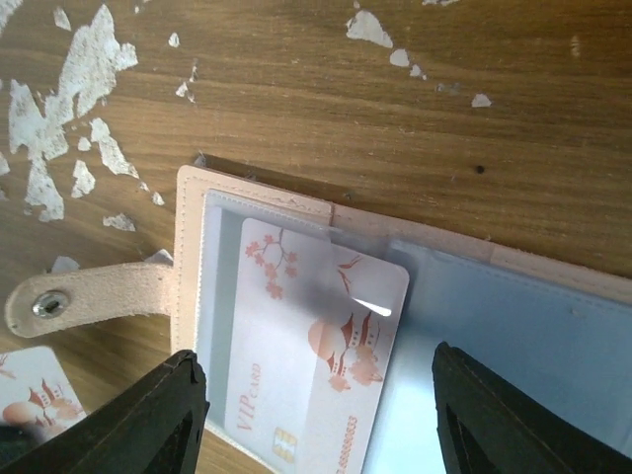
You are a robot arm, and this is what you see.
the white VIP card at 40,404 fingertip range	11 centimetres
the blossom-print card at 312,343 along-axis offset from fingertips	2 centimetres
